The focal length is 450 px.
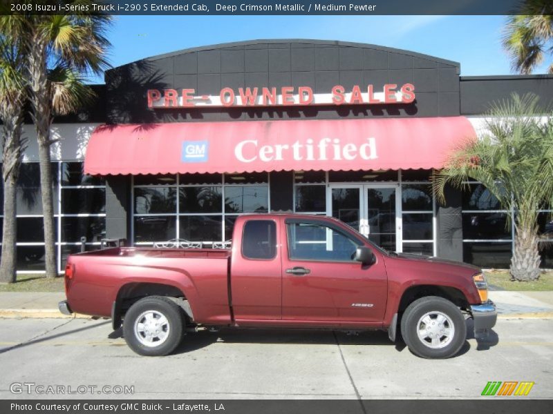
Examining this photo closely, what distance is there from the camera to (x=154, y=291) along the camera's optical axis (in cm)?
616

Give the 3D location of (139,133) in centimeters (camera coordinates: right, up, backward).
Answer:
(-368, 199, -1211)

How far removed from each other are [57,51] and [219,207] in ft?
18.6

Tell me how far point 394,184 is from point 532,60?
545 centimetres

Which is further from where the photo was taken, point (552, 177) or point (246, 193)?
point (246, 193)

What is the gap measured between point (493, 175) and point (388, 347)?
6.07 metres

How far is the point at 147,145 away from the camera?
11.8 m

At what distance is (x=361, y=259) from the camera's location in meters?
5.54

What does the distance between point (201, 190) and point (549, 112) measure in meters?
9.58

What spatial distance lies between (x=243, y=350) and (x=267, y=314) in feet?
2.63

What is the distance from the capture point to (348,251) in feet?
19.5

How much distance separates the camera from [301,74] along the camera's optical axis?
12516 millimetres

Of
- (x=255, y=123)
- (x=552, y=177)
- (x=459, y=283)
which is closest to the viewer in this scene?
(x=459, y=283)

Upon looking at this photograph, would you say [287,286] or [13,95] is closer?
[287,286]

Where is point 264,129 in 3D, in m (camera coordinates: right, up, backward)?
(-0.32, 2.06, -11.90)

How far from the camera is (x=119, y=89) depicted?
12781mm

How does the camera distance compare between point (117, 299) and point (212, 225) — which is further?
point (212, 225)

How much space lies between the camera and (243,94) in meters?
12.4

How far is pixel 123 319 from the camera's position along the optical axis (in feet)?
20.0

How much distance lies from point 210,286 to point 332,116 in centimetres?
800

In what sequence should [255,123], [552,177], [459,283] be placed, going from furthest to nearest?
[255,123]
[552,177]
[459,283]

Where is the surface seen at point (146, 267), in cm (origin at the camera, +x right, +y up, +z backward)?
(-171, -79, -588)

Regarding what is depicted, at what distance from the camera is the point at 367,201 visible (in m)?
12.7
